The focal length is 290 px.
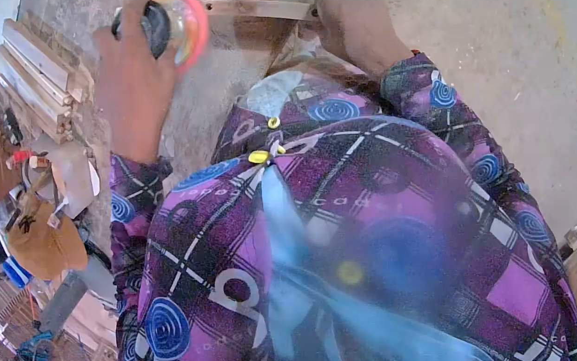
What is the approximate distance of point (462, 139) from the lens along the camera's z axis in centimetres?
25.5

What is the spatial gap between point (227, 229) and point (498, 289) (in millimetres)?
159

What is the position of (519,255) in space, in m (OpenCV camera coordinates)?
(0.135, 0.048, 0.123)

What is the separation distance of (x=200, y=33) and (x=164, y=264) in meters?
0.267

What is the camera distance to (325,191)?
0.157 meters

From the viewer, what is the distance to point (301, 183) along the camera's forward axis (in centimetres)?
16.2

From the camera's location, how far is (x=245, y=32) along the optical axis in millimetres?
343

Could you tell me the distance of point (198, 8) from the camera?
0.287 metres

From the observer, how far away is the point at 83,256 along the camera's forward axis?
1.977ft

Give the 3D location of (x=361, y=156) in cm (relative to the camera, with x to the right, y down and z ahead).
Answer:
(4.2, -1.3, 16.2)

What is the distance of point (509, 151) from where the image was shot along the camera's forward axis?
126.4 centimetres

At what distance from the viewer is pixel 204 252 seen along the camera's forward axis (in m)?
0.159

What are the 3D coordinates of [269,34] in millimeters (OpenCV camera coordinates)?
(-26, -191, 340)

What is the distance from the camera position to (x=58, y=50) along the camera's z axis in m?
0.400
